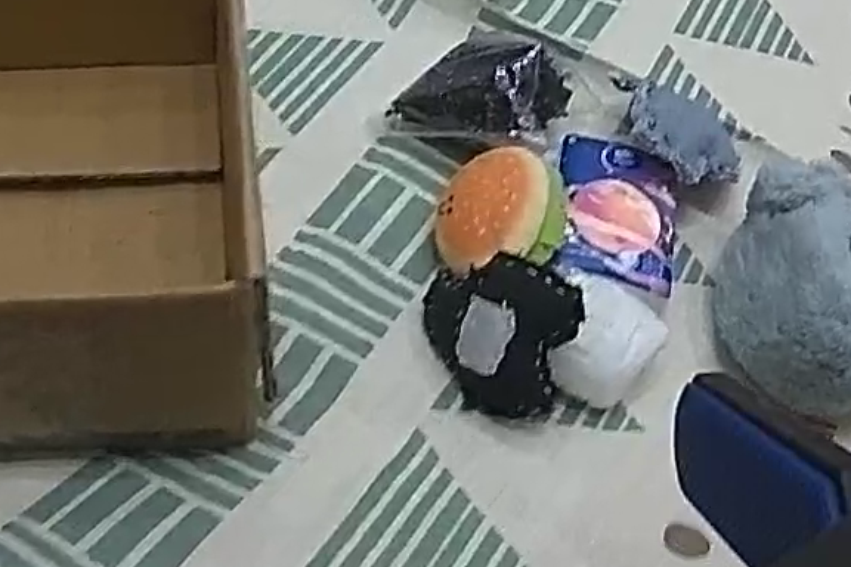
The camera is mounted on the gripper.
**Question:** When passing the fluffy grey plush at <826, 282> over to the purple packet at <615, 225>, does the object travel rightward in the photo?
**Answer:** No.

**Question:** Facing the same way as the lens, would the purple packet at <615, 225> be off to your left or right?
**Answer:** Right.

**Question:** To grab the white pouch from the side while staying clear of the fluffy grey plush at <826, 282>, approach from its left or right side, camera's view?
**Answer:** Left.

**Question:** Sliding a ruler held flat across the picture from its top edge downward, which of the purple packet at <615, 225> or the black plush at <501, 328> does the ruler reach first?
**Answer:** The purple packet.

